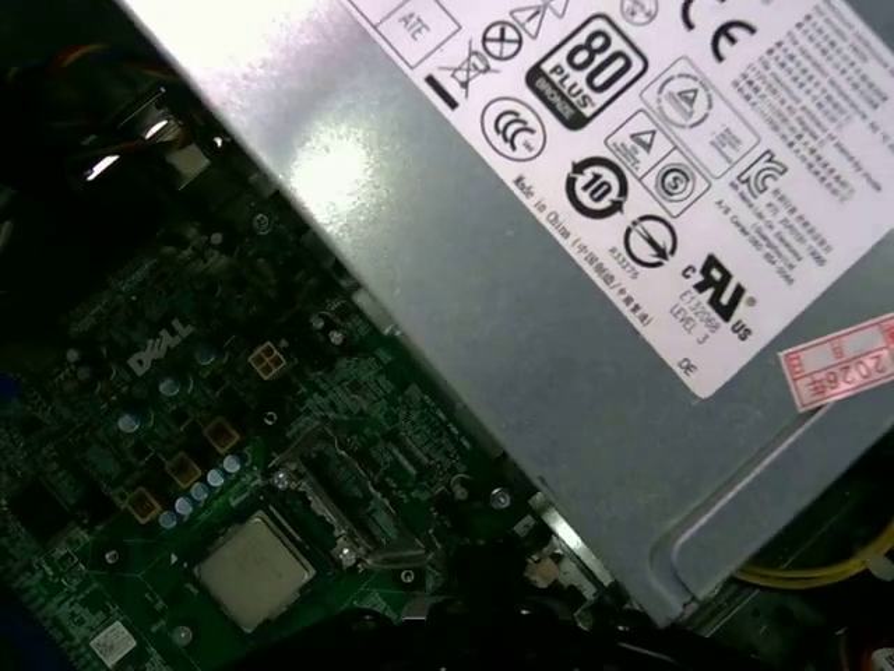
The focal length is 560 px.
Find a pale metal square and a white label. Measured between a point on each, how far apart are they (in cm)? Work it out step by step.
Pale metal square: at (256, 571), depth ~ 19.3 cm
White label: at (587, 210), depth ~ 6.0 cm
Difference across the image ~ 12.5 cm
Depth difference = 19.3 - 6.0 = 13.3 cm
Total distance = sqrt(difference across the image**2 + depth difference**2) = sqrt(12.5**2 + 13.3**2) = 18.3 cm
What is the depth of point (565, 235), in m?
0.060
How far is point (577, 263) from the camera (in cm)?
6.0
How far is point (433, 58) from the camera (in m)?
0.061
